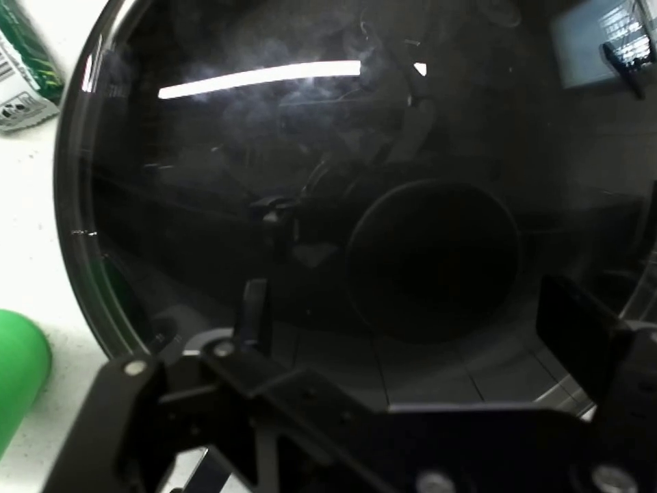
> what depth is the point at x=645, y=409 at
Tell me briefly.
Somewhere near 8.5 cm.
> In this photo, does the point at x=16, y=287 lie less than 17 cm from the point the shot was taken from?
nope
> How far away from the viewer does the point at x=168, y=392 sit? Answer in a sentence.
It's 10.6 cm away.
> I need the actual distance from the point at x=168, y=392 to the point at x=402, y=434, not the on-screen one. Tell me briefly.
Just about 5.3 cm.
